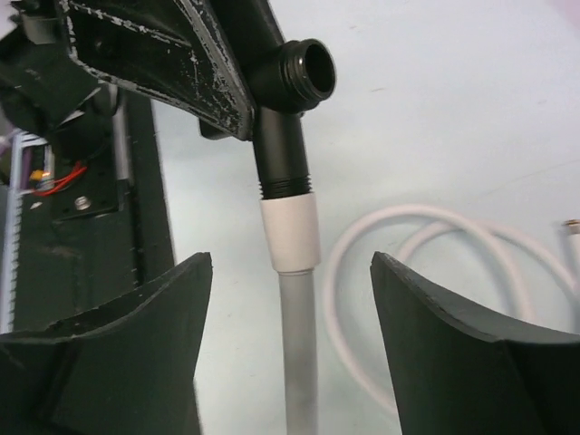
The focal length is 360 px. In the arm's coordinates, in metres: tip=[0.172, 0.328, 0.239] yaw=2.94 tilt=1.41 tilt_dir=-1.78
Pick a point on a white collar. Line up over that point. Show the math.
White collar: pixel (292, 230)
Spot straight below the gripper: (291, 260)
Gap right in the image: about 0.000 m
Gap up in the image: about 0.001 m
Image right, in the arm's axes = (cos(yaw), sin(yaw)) = (cos(2.94), sin(2.94)) = (-0.980, 0.200)
Image up, in the arm's axes = (-sin(yaw), cos(yaw)) = (-0.200, -0.980)
Move = gap right * image right + gap up * image up = 0.000 * (-0.980, 0.200) + 0.001 * (-0.200, -0.980) = (0.000, -0.001) m
Goal = tip + move = (0.172, 0.328) + (0.000, -0.001) = (0.172, 0.327) m
Distance to move = sqrt(0.000^2 + (-0.001)^2) = 0.001 m
Already lined up (within 0.02 m)? 0.001 < 0.02, so yes
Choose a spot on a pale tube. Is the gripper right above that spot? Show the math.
Pale tube: pixel (331, 294)
Spot straight below the gripper: (291, 260)
Gap right in the image: about 0.047 m
Gap up in the image: about 0.055 m (measured in the arm's xy plane; from this camera angle, the point appears below the landing spot)
Image right, in the arm's axes = (cos(yaw), sin(yaw)) = (cos(2.94), sin(2.94)) = (-0.980, 0.200)
Image up, in the arm's axes = (-sin(yaw), cos(yaw)) = (-0.200, -0.980)
Move = gap right * image right + gap up * image up = 0.047 * (-0.980, 0.200) + 0.055 * (-0.200, -0.980) = (-0.057, -0.044) m
Goal = tip + move = (0.172, 0.328) + (-0.057, -0.044) = (0.115, 0.284) m
Distance to move = sqrt((-0.057)^2 + (-0.044)^2) = 0.072 m
Lined up (within 0.02 m)? 0.072 >= 0.02, so no
